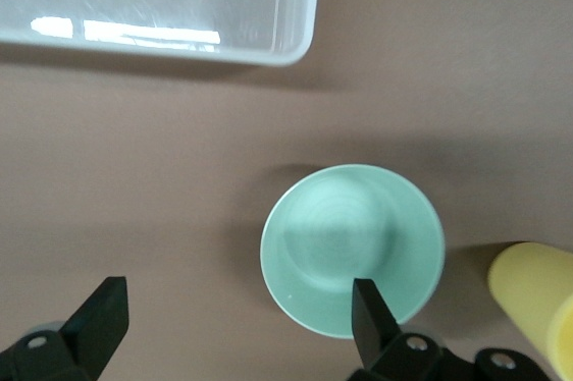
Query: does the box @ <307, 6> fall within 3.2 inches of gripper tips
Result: No.
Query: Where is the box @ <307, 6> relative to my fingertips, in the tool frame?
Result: Right 1.4 inches, up 5.5 inches, forward 2.9 inches.
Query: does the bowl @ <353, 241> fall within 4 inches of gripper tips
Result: No.
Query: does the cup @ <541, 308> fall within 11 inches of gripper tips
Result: Yes.
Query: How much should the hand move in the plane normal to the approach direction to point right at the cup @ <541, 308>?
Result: Right 7.1 inches, down 1.6 inches.
